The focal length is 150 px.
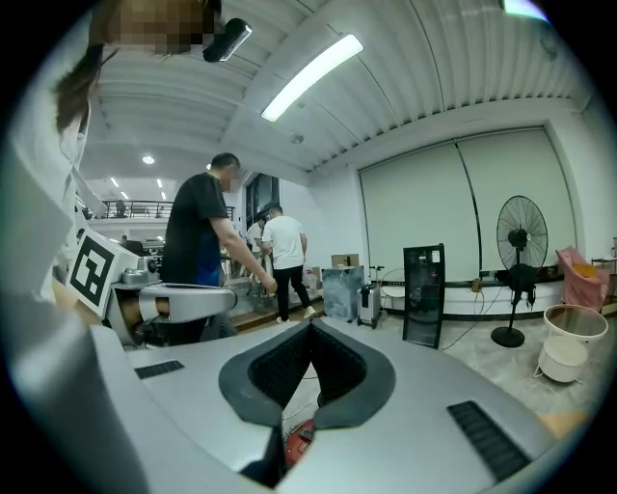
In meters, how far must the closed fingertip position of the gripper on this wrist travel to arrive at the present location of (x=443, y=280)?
1.521

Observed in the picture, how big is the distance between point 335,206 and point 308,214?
2.516ft

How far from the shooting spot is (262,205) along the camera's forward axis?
5.579 m

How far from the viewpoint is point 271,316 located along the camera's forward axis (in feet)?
6.662

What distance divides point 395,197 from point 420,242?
0.846 metres

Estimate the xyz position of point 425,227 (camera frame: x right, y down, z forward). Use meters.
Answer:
(1.734, -0.333, 1.870)

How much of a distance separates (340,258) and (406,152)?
219.7 centimetres

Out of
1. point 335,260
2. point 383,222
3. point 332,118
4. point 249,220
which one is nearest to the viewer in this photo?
point 332,118

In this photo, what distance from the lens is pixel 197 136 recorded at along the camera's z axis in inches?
59.32

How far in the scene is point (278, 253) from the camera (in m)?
1.805

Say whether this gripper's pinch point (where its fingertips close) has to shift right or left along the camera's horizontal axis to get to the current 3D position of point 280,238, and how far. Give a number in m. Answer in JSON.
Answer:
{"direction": "left", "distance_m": 0.390}

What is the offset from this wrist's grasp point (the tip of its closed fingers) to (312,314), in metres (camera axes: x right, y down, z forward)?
(0.024, 0.980, 2.085)

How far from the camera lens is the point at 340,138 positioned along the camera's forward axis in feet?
6.913

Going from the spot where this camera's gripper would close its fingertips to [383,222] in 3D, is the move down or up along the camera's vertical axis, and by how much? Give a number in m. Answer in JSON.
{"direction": "up", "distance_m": 0.514}

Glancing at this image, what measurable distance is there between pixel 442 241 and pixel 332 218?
77.11 inches

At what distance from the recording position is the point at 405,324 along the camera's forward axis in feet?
4.208

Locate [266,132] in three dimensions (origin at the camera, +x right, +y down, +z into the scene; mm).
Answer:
(-698, -1798, 1837)

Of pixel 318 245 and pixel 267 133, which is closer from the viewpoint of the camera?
pixel 267 133

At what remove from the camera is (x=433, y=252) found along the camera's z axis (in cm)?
110.2

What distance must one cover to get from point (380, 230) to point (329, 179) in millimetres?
1467

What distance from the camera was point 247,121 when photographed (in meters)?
1.526

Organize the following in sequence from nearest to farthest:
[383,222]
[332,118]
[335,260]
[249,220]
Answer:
1. [332,118]
2. [383,222]
3. [335,260]
4. [249,220]

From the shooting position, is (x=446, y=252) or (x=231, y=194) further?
(x=231, y=194)

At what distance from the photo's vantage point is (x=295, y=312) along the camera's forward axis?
232.1cm

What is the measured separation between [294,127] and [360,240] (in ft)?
6.977

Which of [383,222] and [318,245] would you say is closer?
[383,222]

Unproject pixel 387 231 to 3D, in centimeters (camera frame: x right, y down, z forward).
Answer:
(128.3, -30.6, 230.3)
